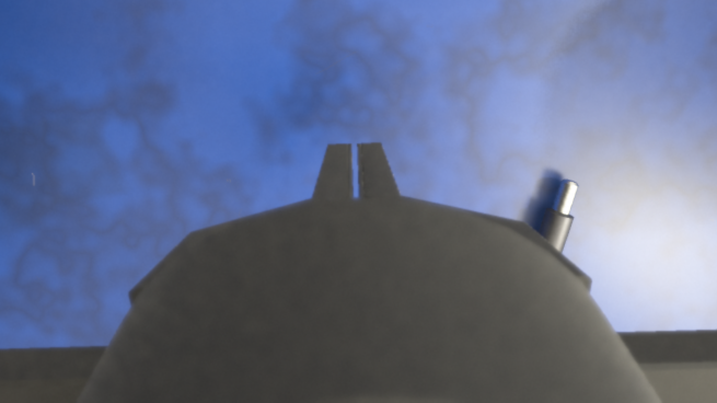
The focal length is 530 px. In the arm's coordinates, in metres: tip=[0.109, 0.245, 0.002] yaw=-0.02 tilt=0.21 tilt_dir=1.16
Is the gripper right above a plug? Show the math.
Plug: pixel (559, 216)
Where the gripper would land: (340, 140)
Gap right in the picture ≈ 0.068 m
Gap up in the picture ≈ -0.026 m
Picture right, in the arm's axes = (cos(yaw), sin(yaw)) = (cos(-0.02), sin(-0.02)) = (1.000, -0.020)
Picture up, in the arm's axes = (-sin(yaw), cos(yaw)) = (0.020, 1.000)
Move = gap right * picture right + gap up * picture up = 0.068 * (1.000, -0.020) + (-0.026) * (0.020, 1.000) = (0.067, -0.027) m
New position = tip + move = (0.109, 0.245) + (0.067, -0.027) = (0.176, 0.218) m
Distance to move = sqrt(0.067^2 + (-0.027)^2) = 0.072 m
Lined up (within 0.02 m)? 0.072 >= 0.02, so no
